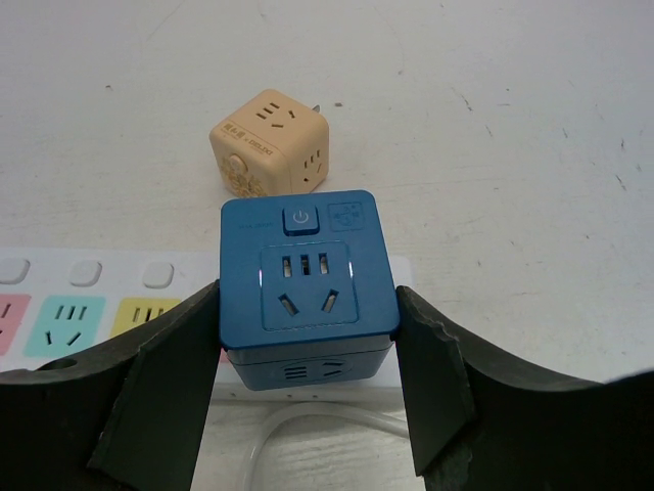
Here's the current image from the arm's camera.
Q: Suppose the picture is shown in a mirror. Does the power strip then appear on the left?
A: no
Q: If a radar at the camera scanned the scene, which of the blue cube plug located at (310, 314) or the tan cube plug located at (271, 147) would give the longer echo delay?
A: the tan cube plug
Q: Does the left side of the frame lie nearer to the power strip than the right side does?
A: yes
